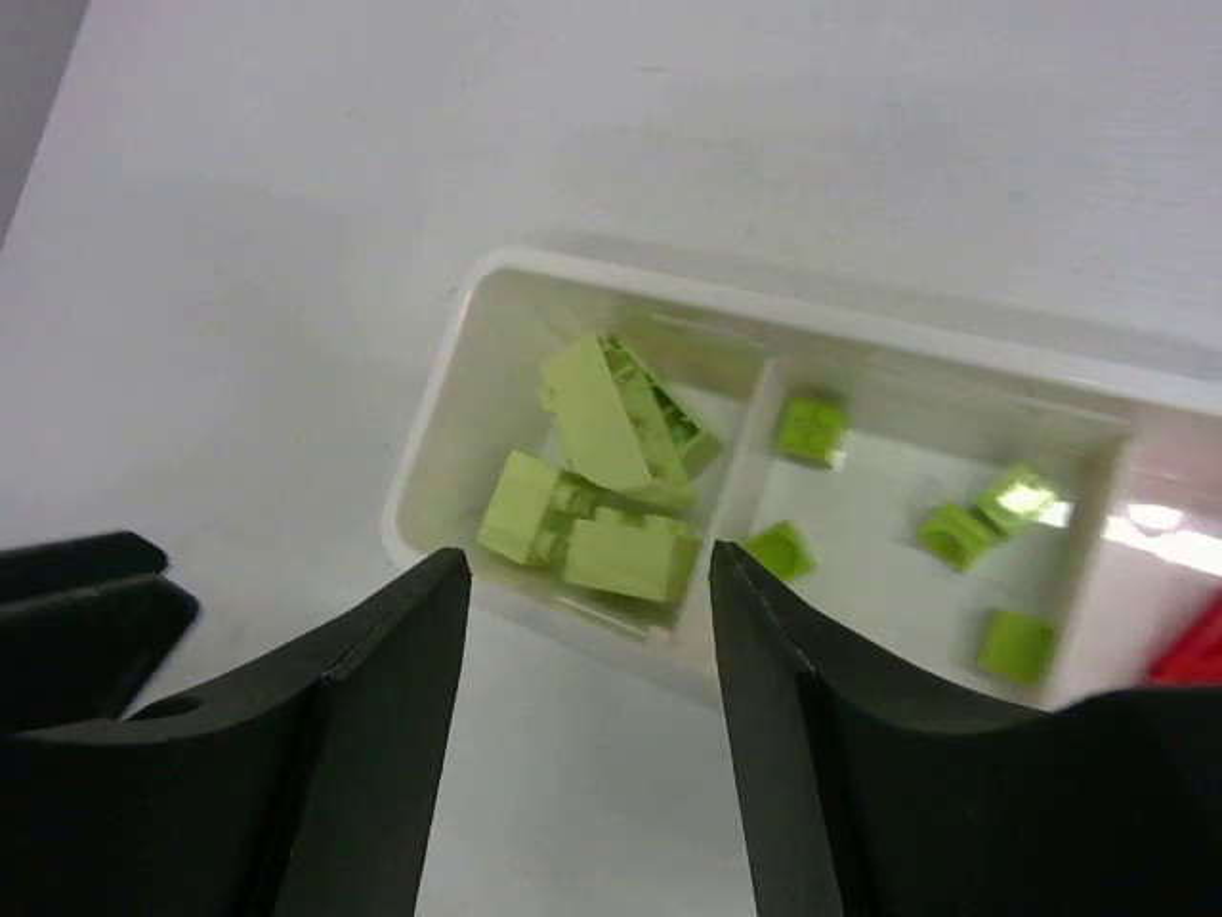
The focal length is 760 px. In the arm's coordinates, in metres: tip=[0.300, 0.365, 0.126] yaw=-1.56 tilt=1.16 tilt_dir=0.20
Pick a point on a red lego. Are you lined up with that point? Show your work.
Red lego: pixel (1194, 640)
Where the gripper would land if it went straight down: (694, 588)
Gap right in the picture ≈ 0.119 m
Gap up in the picture ≈ -0.016 m
Picture right, in the arm's axes = (cos(yaw), sin(yaw)) = (cos(-1.56), sin(-1.56)) = (0.011, -1.000)
Picture up, in the arm's axes = (-sin(yaw), cos(yaw)) = (1.000, 0.011)
Move = gap right × picture right + gap up × picture up = 0.119 × (0.011, -1.000) + (-0.016) × (1.000, 0.011) = (-0.015, -0.119) m
New position = tip + move = (0.300, 0.365) + (-0.015, -0.119) = (0.285, 0.246) m
Distance to move = √((-0.015)² + (-0.119)²) = 0.120 m
Lined up (within 0.02 m)? 0.120 ≥ 0.02, so no
